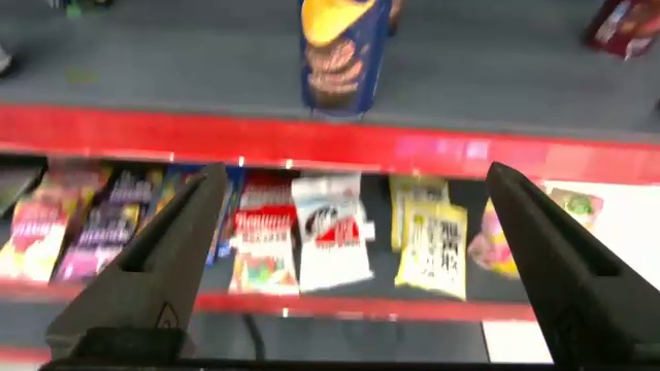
the surface at (567, 82) vs the blue can seen at (343, 52) nearer: the blue can seen at (343, 52)
the surface at (428, 202) range from camera: 73 centimetres
estimated depth of the surface at (415, 232): 69 centimetres
the surface at (103, 110) depth estimate: 28 centimetres
